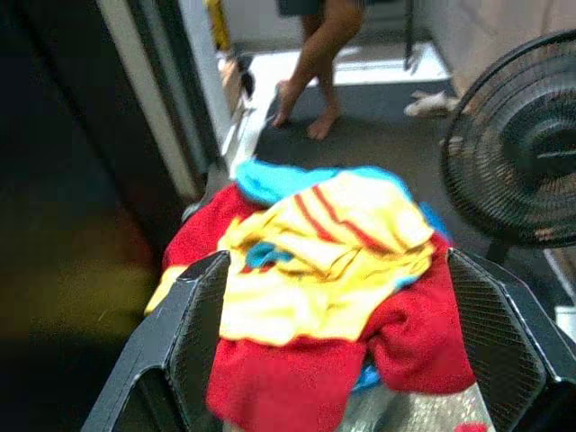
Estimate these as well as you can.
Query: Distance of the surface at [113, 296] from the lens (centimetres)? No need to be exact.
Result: 33 cm
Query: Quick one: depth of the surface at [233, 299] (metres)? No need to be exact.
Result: 0.34 m
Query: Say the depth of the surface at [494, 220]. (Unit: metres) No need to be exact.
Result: 0.60 m
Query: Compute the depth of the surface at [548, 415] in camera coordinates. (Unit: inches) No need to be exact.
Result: 3 in
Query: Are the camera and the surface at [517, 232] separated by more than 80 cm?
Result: no
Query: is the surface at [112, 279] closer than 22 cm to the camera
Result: no
